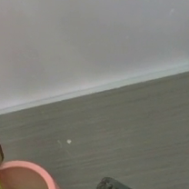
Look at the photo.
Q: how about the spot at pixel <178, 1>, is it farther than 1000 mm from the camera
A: No.
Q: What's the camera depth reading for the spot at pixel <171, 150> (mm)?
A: 686
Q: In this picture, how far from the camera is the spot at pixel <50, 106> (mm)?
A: 795
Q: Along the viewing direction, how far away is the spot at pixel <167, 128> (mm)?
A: 718
